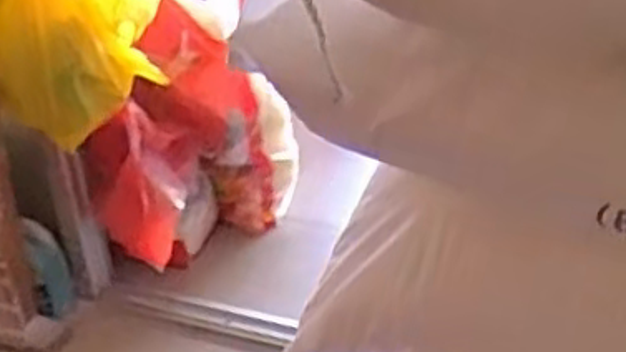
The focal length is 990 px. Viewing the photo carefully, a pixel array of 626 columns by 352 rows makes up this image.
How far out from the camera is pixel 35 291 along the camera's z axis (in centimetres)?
188.6

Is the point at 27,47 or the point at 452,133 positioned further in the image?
the point at 27,47

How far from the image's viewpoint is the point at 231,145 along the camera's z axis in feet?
6.573

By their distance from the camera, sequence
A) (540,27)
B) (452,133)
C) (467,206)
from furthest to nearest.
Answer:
(467,206), (452,133), (540,27)

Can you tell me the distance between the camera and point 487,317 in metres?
0.537

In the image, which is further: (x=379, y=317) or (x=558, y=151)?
(x=379, y=317)

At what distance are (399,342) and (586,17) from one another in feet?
0.778

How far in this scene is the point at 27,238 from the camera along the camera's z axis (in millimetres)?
1863

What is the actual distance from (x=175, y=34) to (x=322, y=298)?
145.4 cm

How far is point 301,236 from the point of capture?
2.134 meters

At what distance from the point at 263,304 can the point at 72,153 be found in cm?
48.2

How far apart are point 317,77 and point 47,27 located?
132.3 centimetres

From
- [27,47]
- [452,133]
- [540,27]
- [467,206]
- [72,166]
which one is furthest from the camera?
[72,166]

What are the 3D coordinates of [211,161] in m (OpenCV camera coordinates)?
(-0.207, -0.030, 2.039)

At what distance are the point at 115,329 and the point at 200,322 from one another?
177mm

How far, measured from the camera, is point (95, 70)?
172.5 cm

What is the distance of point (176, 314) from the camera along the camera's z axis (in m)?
2.036

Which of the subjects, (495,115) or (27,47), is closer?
(495,115)

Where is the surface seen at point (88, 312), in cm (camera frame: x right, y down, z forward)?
(-45.7, 28.0, 205.5)

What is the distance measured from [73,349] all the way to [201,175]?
0.429m

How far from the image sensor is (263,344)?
1963 mm

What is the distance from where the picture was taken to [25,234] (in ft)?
6.104

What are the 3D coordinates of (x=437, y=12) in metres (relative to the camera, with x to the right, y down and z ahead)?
(0.053, -0.069, 0.412)
